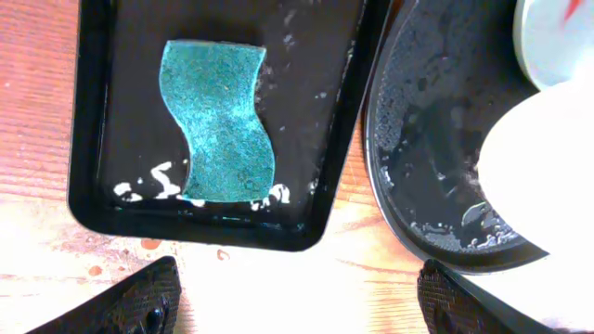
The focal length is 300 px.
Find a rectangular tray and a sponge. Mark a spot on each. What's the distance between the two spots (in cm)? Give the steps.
Rectangular tray: pixel (93, 186), depth ≈ 22.4 cm
Sponge: pixel (218, 121), depth ≈ 23.5 cm
Difference in the image plane ≈ 10.5 cm
Depth difference = 23.5 - 22.4 = 1.1 cm
Total distance = √(difference in the image plane² + depth difference²) = √(10.5² + 1.1²) = 10.6 cm
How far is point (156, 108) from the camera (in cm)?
22.6
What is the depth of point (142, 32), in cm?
21.0
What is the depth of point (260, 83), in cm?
24.0
